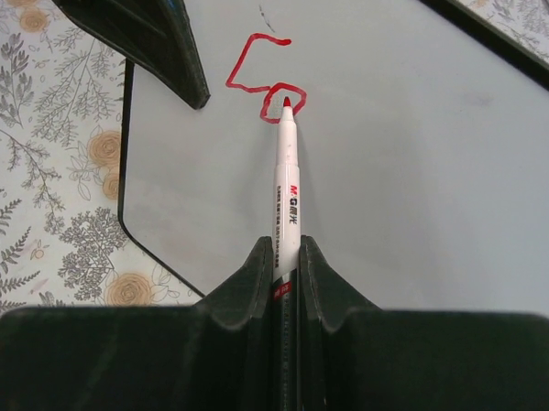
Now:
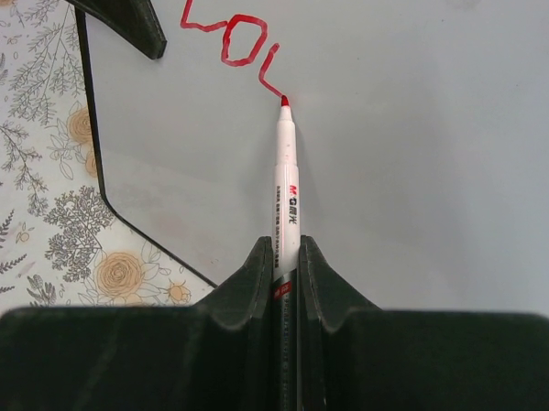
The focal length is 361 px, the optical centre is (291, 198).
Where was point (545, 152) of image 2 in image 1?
[541, 222]
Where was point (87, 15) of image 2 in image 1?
[137, 66]
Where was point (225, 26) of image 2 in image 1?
[267, 90]
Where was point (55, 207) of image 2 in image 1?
[71, 226]
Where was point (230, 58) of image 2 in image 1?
[268, 116]
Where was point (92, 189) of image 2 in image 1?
[107, 210]
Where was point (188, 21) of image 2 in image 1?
[233, 82]
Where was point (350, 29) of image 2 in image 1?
[381, 108]
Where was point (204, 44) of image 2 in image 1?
[246, 102]
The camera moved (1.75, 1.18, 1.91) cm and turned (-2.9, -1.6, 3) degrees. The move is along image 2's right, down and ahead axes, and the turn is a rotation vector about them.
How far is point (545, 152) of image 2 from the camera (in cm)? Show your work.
Same point in image 1: (541, 222)
Lens distortion: small
With the camera's turn undone = (541, 222) rotated by (2.9, 1.6, -3) degrees = (556, 190)
Parallax in y = 190 - 152 = 38 px
Pixels from centre = 190 - 198 = -8 px
Depth = (focal length * move down - pixels from centre * move ahead) / parallax = (361 * 1.18 - (-8) * 1.91) / 38 = (425.98 - (-15.28)) / 38 = 441.26 / 38 = 11.6 cm
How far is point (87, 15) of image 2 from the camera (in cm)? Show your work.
Same point in image 1: (137, 66)
Lens distortion: small
With the camera's turn undone = (137, 66) rotated by (2.9, 1.6, -3) degrees = (139, 55)
Parallax in x = 139 - 87 = 52 px
Pixels from centre = 139 - 291 = -152 px
Depth = (focal length * move right - pixels from centre * move ahead) / parallax = (361 * 1.75 - (-152) * 1.91) / 52 = (631.75 - (-290.32)) / 52 = 922.07 / 52 = 17.7 cm
